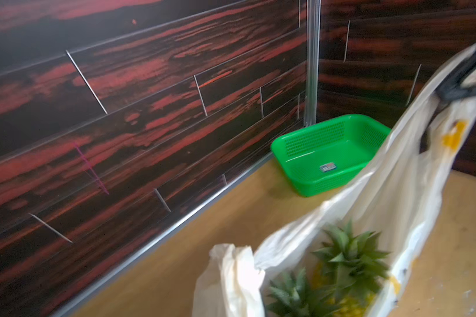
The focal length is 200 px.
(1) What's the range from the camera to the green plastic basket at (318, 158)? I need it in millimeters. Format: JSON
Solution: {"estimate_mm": 739}
